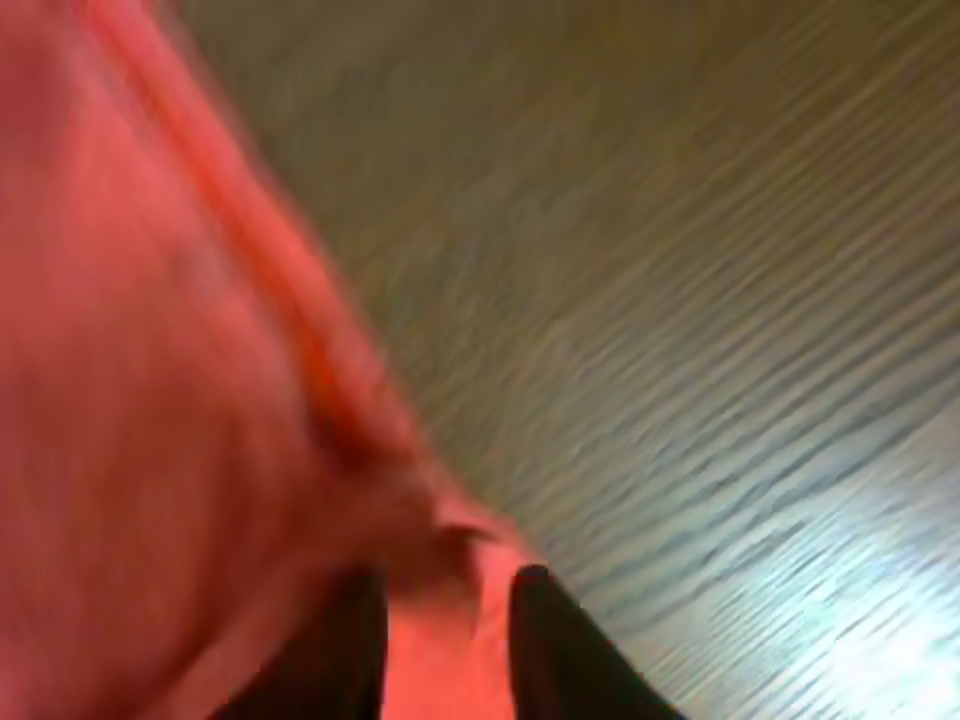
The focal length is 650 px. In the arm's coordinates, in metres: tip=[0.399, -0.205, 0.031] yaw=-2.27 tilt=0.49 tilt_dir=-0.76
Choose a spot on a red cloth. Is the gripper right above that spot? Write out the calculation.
Red cloth: pixel (53, 361)
Where the gripper would land: (440, 537)
Offset right in the image ≈ -0.081 m
Offset up in the image ≈ 0.035 m
Image right, in the arm's axes = (cos(yaw), sin(yaw)) = (cos(-2.27), sin(-2.27)) = (-0.644, -0.765)
Image up, in the arm's axes = (-sin(yaw), cos(yaw)) = (0.765, -0.644)
Move = offset right × image right + offset up × image up = -0.081 × (-0.644, -0.765) + 0.035 × (0.765, -0.644) = (0.079, 0.039) m
New position = tip + move = (0.399, -0.205) + (0.079, 0.039) = (0.478, -0.166) m
Length of the move = √(0.079² + 0.039²) = 0.088 m
Lined up (within 0.02 m)? 0.088 ≥ 0.02, so no
